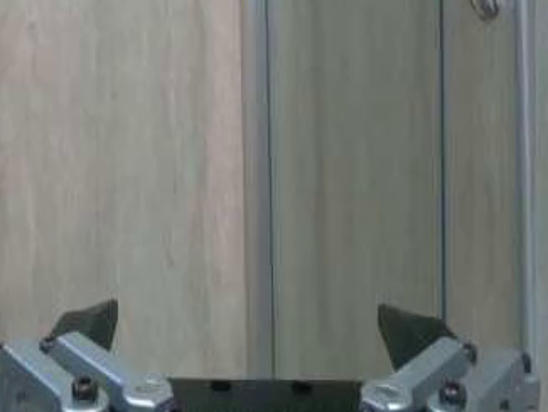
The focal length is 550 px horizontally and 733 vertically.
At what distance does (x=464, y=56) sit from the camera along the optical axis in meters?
0.624

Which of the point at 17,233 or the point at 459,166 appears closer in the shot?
the point at 459,166

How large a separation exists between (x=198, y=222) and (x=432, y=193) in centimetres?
39.4

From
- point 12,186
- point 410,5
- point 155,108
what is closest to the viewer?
point 410,5

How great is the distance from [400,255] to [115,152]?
16.77 inches

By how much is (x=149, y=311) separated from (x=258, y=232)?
20.5 centimetres

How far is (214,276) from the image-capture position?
0.928 metres

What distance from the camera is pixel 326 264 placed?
0.830 meters

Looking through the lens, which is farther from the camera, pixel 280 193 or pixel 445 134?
pixel 280 193

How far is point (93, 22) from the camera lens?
2.559 feet

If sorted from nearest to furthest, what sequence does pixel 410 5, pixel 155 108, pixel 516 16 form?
pixel 516 16 < pixel 410 5 < pixel 155 108

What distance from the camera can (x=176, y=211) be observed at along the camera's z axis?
0.879 metres

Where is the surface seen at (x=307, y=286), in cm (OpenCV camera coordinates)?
(5.0, 9.2, 87.2)

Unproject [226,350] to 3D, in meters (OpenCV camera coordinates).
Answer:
(-0.084, 0.183, 0.953)

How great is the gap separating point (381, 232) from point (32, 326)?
0.498 metres

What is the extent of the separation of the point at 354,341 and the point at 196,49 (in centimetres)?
41.7

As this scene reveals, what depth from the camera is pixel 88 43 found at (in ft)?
2.556

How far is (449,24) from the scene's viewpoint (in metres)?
0.627

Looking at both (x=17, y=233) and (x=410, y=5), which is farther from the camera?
(x=17, y=233)

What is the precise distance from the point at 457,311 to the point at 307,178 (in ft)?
0.939

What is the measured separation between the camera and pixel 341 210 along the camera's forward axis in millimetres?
795

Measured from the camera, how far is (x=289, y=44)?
2.886ft

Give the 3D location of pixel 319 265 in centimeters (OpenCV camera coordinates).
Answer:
(6.6, 6.6, 84.5)
